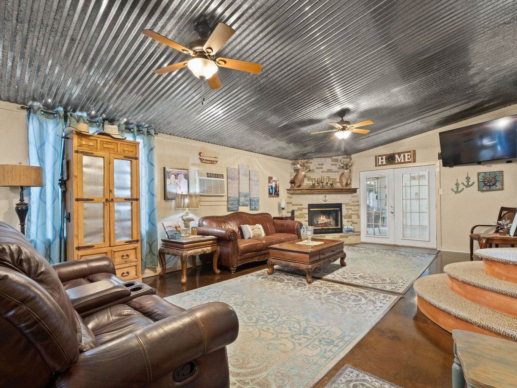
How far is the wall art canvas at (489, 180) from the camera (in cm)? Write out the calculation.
Endpoints: (477, 181), (503, 181)
True span ≈ 54.2 cm
Apparent span = 503 − 477 = 26 px
Focal length ≈ 240 px
Depth = focal length × true span / apparent span = 240 × 54.2 / 26 = 500.3 cm
